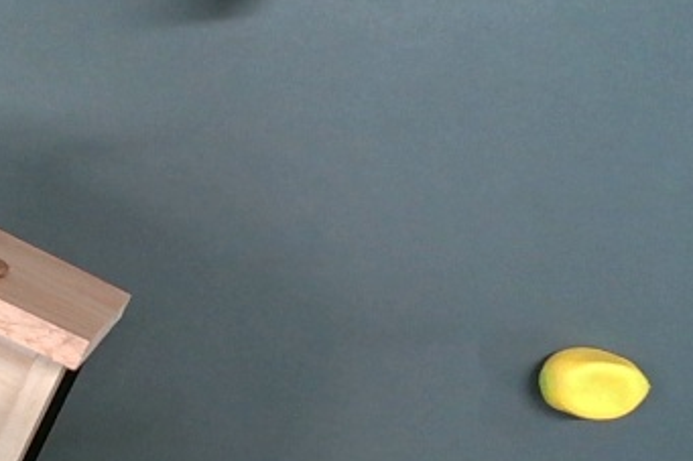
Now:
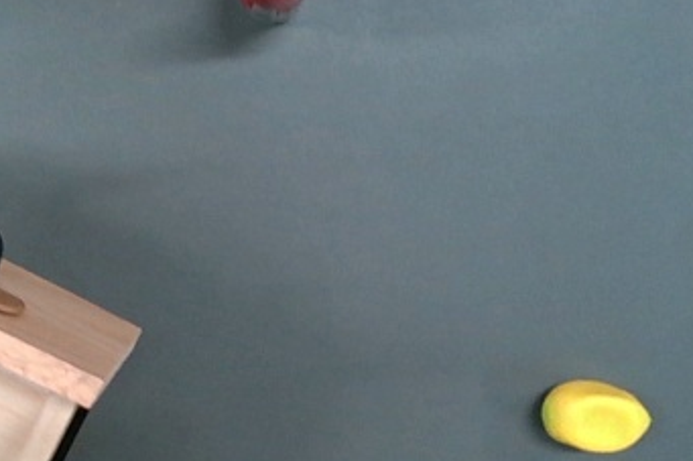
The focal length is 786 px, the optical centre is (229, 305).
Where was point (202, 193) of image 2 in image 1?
[192, 160]
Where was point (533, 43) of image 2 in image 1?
[530, 2]
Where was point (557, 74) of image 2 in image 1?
[555, 33]
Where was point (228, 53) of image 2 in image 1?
[218, 15]
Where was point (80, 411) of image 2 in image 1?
[67, 374]
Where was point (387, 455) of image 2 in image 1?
[383, 425]
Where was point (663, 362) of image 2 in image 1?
[662, 328]
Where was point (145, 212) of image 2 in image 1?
[135, 179]
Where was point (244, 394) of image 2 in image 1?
[238, 365]
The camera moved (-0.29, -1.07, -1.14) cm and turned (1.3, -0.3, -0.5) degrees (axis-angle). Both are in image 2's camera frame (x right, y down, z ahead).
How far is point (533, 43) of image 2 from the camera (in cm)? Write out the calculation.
In image 1: (530, 2)
Lens distortion: small
Corrected for the turn = (530, 2) rotated by (-1.3, 0.3, 0.5) degrees = (535, 24)
Disparity in y = 24 - 43 = -19 px
Pixels from centre = 24 - 305 = -281 px
Depth = (focal length * move down - pixels from centre * move ahead) / disparity = (786 * (-1.07) - (-281) * (-1.14)) / (-19) = (-841.02 - 320.34) / (-19) = -1161.36 / (-19) = 61.1 cm
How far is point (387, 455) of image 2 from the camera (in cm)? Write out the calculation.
In image 1: (383, 425)
Lens distortion: small
Corrected for the turn = (383, 425) rotated by (-1.3, 0.3, 0.5) degrees = (387, 445)
Disparity in y = 445 - 455 = -10 px
Pixels from centre = 445 - 305 = 140 px
Depth = (focal length * move down - pixels from centre * move ahead) / disparity = (786 * (-1.07) - 140 * (-1.14)) / (-10) = (-841.02 - (-159.6)) / (-10) = -681.42 / (-10) = 68.1 cm
